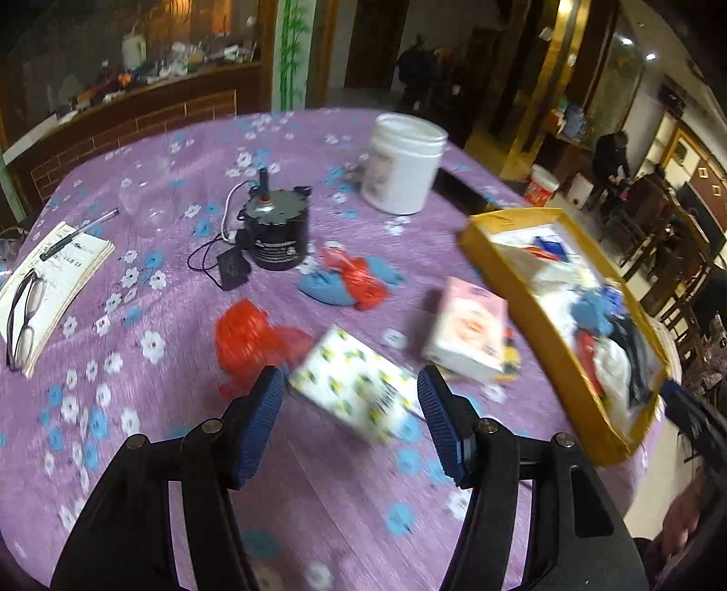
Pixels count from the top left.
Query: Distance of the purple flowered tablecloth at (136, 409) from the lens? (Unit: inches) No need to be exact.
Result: Approximately 6 in.
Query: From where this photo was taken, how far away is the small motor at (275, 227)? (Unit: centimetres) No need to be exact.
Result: The small motor at (275, 227) sits about 21 cm away.
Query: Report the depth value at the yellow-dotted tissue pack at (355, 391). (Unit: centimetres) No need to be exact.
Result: 16 cm or so.
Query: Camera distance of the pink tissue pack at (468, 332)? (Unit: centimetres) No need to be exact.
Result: Looks like 18 cm.
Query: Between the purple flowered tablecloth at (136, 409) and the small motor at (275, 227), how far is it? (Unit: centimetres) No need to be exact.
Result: It comes to 18 cm.
